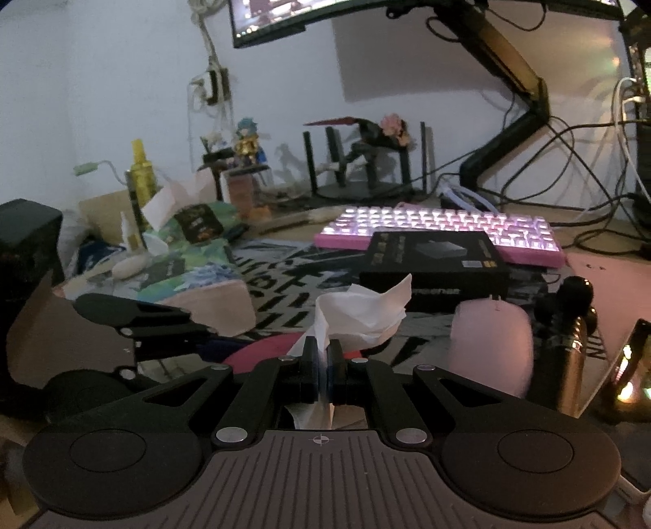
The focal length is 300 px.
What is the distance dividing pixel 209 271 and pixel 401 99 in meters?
0.565

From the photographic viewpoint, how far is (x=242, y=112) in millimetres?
790

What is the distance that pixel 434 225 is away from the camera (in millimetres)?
369

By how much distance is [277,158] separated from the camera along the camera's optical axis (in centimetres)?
80.7

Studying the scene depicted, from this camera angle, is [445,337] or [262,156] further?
[262,156]

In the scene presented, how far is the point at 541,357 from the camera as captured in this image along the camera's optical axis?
143 millimetres

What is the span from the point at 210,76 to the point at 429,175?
27.05 inches

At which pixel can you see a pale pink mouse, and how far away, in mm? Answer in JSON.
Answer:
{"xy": [492, 346], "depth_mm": 155}

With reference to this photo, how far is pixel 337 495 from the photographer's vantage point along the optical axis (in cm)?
3.9

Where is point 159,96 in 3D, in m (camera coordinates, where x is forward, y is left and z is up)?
(0.893, 0.622, 0.674)

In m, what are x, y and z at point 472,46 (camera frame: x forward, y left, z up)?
(0.353, -0.249, 0.376)

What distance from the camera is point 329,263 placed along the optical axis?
368 mm

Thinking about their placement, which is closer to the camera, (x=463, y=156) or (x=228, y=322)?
(x=228, y=322)

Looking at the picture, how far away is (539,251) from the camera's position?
0.274 m

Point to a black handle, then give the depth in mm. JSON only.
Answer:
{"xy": [570, 318], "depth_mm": 156}

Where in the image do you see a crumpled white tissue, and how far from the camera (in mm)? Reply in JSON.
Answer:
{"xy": [360, 311], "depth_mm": 158}

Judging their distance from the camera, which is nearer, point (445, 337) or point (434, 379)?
point (434, 379)

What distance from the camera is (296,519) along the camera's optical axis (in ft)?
0.113

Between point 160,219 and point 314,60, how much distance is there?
1.779ft

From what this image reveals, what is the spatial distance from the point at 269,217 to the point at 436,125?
1.316ft
